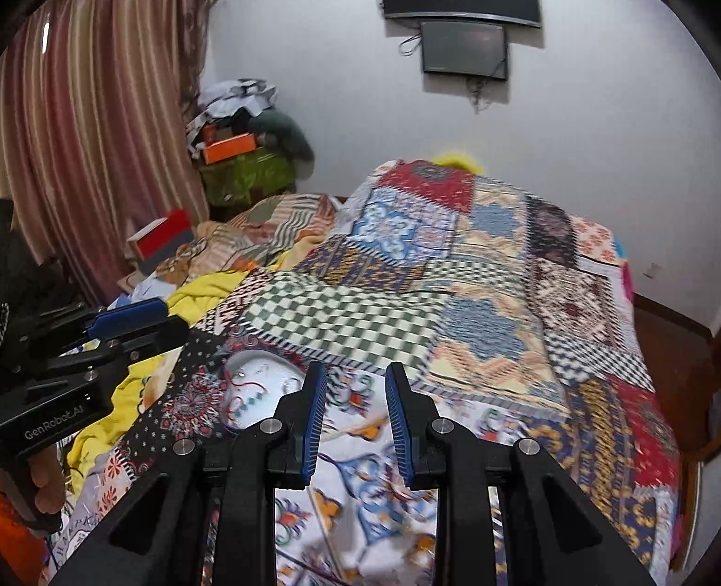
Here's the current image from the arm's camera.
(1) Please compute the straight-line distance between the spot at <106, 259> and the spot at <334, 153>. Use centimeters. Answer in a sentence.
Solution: The straight-line distance between the spot at <106, 259> and the spot at <334, 153> is 148.8cm.
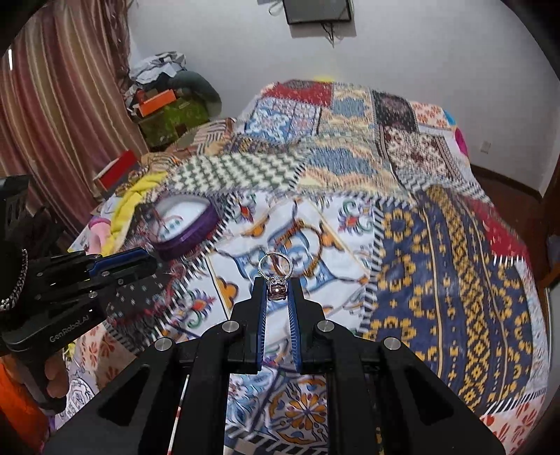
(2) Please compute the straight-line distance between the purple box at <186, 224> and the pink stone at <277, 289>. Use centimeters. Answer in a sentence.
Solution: The straight-line distance between the purple box at <186, 224> and the pink stone at <277, 289> is 20.1cm.
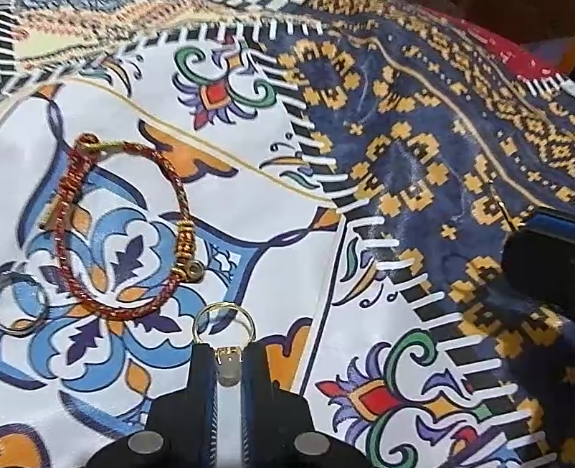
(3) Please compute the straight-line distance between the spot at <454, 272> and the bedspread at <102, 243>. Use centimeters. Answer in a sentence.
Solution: The straight-line distance between the spot at <454, 272> and the bedspread at <102, 243> is 12.4cm.
